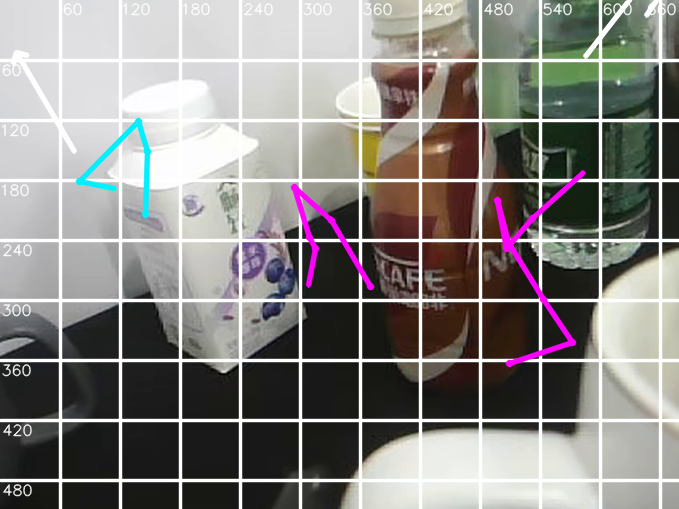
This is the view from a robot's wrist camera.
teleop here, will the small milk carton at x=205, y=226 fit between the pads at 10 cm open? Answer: Yes
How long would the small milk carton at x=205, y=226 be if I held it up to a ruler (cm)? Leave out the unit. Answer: 12.4
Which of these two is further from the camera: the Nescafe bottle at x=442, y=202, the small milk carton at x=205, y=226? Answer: small milk carton
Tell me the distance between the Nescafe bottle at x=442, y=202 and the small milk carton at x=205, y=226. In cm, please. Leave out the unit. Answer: 10.6
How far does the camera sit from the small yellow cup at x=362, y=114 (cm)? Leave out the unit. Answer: 39.0
